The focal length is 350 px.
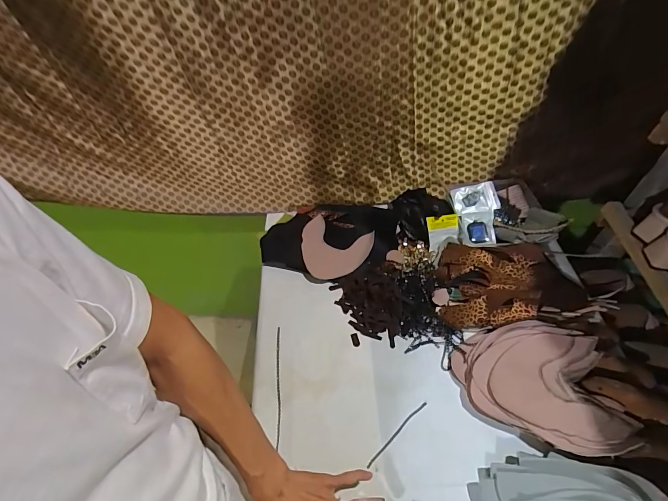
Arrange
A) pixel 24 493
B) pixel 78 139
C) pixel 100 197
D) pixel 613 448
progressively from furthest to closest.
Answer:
pixel 100 197
pixel 78 139
pixel 613 448
pixel 24 493

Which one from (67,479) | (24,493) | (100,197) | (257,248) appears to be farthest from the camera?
(257,248)

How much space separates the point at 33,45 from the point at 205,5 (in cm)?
38.6

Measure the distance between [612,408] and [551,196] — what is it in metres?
0.621

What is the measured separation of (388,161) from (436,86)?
218 mm

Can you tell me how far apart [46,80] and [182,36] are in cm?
35.6

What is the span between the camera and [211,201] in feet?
3.412

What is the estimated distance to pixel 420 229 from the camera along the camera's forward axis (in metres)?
0.794

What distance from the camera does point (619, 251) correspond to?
2.804ft

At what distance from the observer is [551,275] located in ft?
2.282

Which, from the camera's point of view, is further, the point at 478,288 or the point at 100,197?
the point at 100,197

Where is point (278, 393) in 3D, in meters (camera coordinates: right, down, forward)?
(-0.100, 0.260, 0.633)

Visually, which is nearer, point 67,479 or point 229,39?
point 67,479

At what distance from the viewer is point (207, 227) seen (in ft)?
3.820

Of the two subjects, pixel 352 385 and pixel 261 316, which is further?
pixel 261 316

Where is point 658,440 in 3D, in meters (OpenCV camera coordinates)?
(0.492, 0.287, 0.529)

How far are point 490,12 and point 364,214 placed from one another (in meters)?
0.467

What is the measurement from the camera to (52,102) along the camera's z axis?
0.819m

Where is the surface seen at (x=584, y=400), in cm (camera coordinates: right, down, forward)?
(40.7, 24.4, 56.6)

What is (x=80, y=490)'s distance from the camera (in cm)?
20.4

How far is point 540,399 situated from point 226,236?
972 mm

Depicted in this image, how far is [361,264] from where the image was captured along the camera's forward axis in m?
0.790

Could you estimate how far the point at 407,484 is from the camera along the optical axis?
1.782ft
